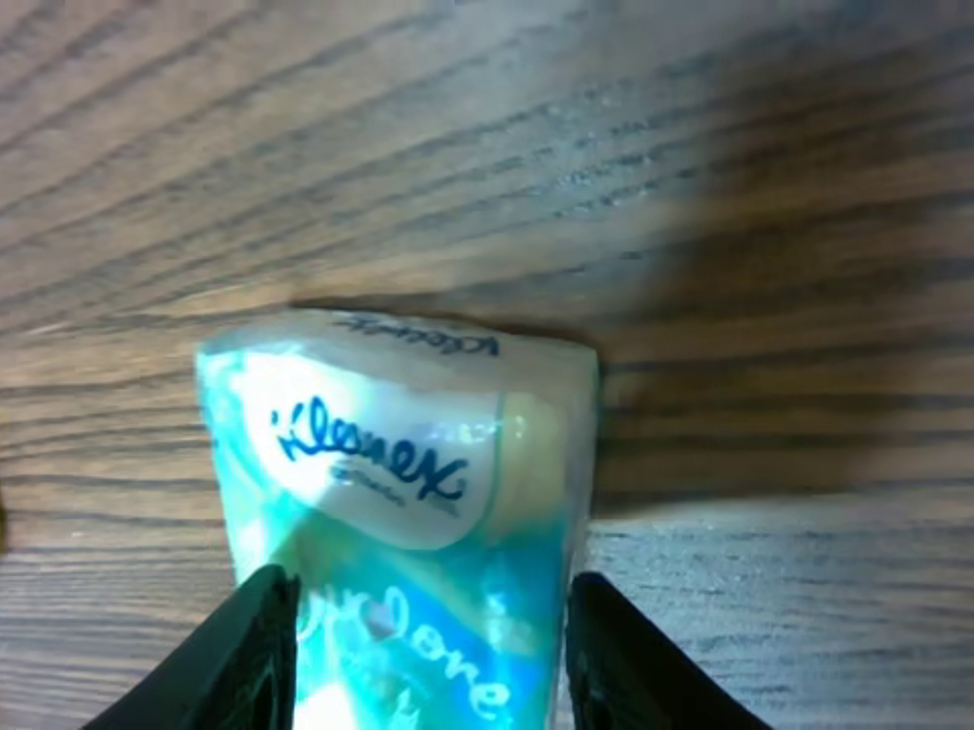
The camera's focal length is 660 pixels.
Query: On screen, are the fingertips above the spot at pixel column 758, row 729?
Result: Yes.
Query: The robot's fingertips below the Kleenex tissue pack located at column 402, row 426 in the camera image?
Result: Yes.
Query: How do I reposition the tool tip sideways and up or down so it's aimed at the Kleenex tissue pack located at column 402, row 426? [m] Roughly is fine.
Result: Move 0.01 metres left and 0.03 metres up to align with the Kleenex tissue pack located at column 402, row 426.
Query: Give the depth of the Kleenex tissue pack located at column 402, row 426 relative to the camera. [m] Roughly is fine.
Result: About 0.08 metres.
